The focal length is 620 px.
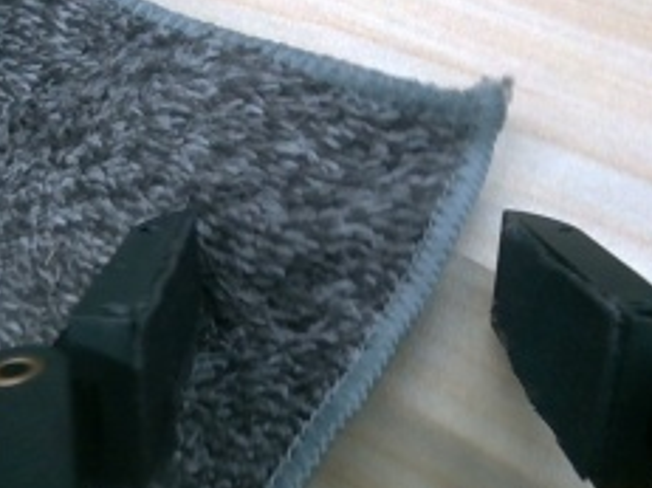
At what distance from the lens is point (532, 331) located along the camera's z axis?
0.281ft

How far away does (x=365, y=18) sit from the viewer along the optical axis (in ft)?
0.445

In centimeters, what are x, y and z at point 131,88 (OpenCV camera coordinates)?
(-3.5, -2.8, 10.9)

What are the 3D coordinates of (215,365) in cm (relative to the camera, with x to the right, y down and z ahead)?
(-1.7, 1.8, 9.3)

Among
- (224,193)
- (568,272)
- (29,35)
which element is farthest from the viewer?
(29,35)

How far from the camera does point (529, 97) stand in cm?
12.7

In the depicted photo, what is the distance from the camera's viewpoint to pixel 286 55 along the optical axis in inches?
4.24

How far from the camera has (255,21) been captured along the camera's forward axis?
13.7 cm

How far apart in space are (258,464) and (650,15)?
0.120 metres

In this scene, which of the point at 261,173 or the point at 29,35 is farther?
the point at 29,35

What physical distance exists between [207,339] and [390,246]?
31 millimetres

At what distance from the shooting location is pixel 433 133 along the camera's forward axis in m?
0.099

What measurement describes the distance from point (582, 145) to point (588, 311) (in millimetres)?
61

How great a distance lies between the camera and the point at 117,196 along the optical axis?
99mm

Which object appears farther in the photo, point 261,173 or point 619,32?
point 619,32

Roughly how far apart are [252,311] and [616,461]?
0.051 m

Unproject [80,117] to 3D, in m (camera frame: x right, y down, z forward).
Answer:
(-0.044, -0.023, 0.108)

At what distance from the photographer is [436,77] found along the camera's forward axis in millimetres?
130

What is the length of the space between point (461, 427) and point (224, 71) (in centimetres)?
7.4

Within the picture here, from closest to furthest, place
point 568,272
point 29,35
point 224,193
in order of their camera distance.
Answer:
point 568,272 → point 224,193 → point 29,35

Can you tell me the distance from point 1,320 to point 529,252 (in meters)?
0.082

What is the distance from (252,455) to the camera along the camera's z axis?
89 millimetres
